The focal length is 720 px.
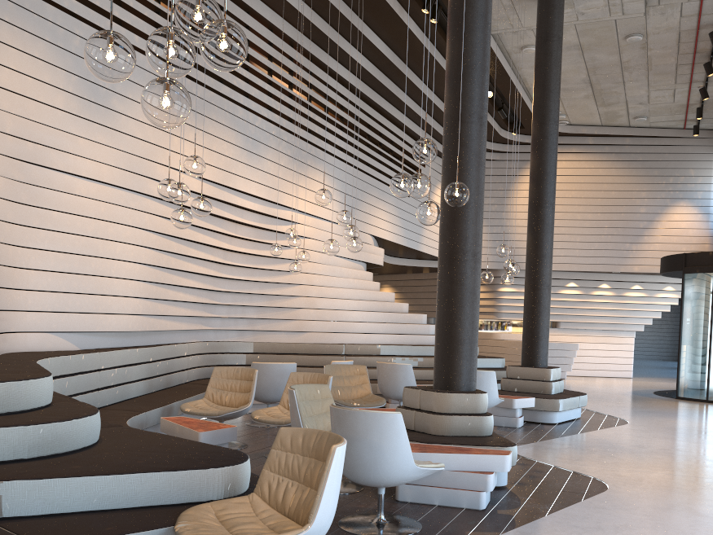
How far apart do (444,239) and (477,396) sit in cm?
136

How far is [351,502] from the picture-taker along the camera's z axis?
4925 millimetres

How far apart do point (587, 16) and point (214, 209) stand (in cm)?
652

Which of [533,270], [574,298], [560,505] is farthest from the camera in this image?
[574,298]

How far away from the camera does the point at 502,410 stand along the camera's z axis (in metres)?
8.99

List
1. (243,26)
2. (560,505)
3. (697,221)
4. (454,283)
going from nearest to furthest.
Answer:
1. (560,505)
2. (454,283)
3. (243,26)
4. (697,221)

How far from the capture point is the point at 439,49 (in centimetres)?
1273

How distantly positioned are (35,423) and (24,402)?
377mm

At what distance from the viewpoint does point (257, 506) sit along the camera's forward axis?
10.7 ft

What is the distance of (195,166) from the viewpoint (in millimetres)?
5599

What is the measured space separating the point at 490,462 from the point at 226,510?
7.66 ft

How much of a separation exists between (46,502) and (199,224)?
5.93 meters

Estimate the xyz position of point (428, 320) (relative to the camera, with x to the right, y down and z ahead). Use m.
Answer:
(2.11, 1.56, 21.06)

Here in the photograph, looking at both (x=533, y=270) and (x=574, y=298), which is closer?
(x=533, y=270)

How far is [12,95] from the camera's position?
6161mm

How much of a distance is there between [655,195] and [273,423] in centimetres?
1423

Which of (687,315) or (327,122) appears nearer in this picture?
(327,122)

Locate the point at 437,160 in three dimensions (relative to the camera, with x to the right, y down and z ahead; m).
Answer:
(1.90, -2.50, 17.26)

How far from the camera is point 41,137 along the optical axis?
6403mm

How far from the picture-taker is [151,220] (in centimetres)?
782

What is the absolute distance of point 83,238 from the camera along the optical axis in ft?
22.4

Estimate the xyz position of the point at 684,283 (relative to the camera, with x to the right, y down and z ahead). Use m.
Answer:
(6.21, 0.31, 13.56)

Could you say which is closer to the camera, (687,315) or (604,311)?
(687,315)
